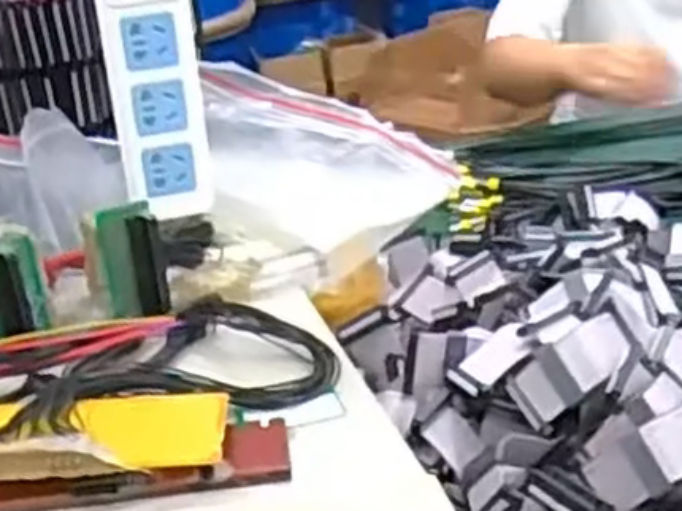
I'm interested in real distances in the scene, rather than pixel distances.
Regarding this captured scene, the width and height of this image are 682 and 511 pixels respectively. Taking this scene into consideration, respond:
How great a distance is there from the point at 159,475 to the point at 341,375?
12.3 cm

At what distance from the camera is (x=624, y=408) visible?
23.41 inches

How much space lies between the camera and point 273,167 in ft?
2.737

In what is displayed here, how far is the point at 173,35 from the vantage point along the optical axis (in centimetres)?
68.7

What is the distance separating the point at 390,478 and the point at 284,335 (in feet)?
0.440

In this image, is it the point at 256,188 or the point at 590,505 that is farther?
the point at 256,188

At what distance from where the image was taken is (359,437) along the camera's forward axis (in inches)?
18.91

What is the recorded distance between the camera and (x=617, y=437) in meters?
0.592

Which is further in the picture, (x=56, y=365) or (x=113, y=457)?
(x=56, y=365)

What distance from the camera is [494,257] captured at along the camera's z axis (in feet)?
2.648

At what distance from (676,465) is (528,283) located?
18.9 cm

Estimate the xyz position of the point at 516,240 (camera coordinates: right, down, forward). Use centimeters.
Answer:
(13.0, -1.1, 81.5)

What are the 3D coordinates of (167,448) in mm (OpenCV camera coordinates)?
(-75, 83, 460)

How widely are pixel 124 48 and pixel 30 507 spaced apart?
0.331m

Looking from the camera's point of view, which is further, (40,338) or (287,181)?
(287,181)

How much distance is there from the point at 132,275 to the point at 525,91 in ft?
3.228

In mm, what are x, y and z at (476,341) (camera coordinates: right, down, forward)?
(83, 53, 665)

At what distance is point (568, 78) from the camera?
142.8 centimetres

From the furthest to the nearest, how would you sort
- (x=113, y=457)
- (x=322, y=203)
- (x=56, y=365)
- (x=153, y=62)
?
(x=322, y=203), (x=153, y=62), (x=56, y=365), (x=113, y=457)

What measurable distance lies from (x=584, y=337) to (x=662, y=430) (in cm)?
7.3

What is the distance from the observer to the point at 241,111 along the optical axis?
845 mm

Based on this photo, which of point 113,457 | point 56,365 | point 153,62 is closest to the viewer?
point 113,457

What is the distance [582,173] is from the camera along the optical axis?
50.42 inches
